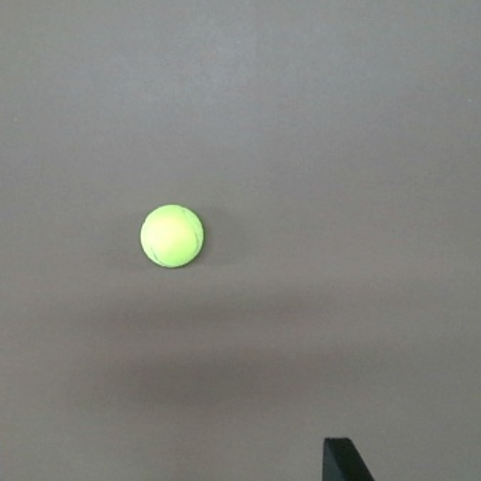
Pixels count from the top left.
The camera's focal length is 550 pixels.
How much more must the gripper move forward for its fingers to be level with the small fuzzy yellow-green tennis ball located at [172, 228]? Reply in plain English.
Ignoring sideways offset, the small fuzzy yellow-green tennis ball located at [172, 228] is ahead of the fingertips along the gripper's axis by 16.2 inches.
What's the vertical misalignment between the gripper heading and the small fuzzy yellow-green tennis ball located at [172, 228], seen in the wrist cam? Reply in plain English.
The vertical component of the small fuzzy yellow-green tennis ball located at [172, 228]'s offset from the gripper axis, in the wrist image, is 1.6 inches up.
